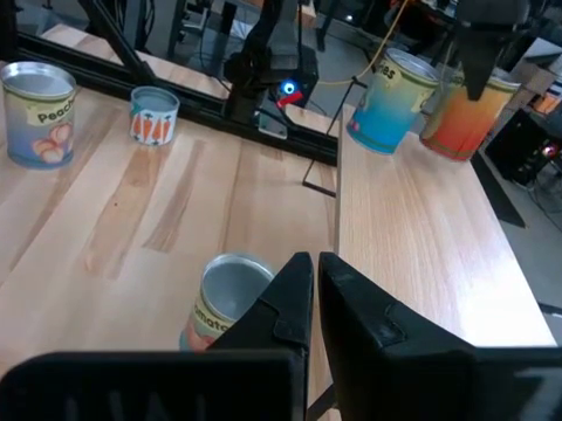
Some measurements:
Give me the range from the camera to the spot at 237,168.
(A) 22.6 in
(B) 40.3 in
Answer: (A) 22.6 in
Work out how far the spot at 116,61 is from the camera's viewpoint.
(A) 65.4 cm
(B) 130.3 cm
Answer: (A) 65.4 cm
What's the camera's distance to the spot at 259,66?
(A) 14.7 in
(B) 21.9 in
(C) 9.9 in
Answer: (B) 21.9 in
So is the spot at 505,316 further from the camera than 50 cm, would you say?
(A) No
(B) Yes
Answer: (A) No
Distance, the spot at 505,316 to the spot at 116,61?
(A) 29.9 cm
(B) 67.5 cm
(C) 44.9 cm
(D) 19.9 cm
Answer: (B) 67.5 cm
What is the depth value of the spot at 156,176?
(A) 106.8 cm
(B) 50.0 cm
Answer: (B) 50.0 cm
